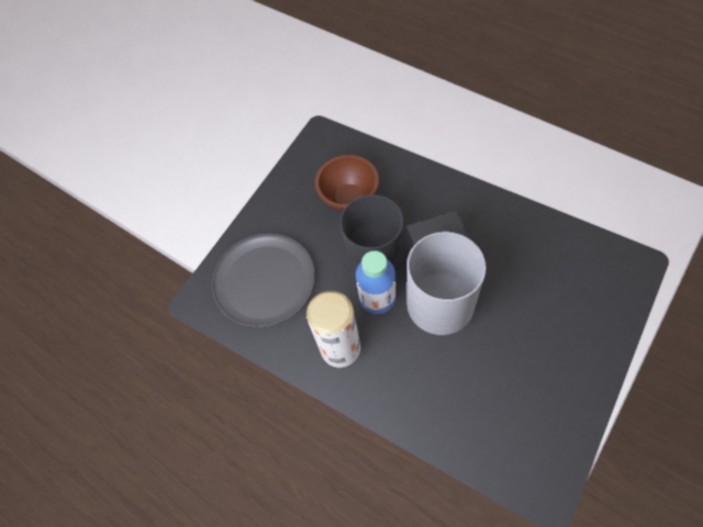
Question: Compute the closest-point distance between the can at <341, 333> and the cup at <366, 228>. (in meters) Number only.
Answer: 0.095

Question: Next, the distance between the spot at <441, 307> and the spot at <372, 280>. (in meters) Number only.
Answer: 0.091

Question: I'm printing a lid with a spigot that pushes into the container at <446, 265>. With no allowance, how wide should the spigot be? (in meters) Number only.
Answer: 0.090

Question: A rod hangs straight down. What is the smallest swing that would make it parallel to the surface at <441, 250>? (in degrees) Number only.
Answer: 0

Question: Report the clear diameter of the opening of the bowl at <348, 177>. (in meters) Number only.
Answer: 0.084

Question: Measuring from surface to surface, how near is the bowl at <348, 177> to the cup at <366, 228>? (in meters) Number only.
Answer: 0.006

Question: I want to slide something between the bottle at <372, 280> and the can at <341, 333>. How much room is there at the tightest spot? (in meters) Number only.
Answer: 0.039

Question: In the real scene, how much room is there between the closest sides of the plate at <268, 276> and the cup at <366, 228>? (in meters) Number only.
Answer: 0.053

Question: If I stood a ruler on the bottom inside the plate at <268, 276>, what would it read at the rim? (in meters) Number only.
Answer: 0.011

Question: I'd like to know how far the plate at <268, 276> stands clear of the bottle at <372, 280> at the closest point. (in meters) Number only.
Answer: 0.066

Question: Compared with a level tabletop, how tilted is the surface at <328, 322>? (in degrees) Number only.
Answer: 0

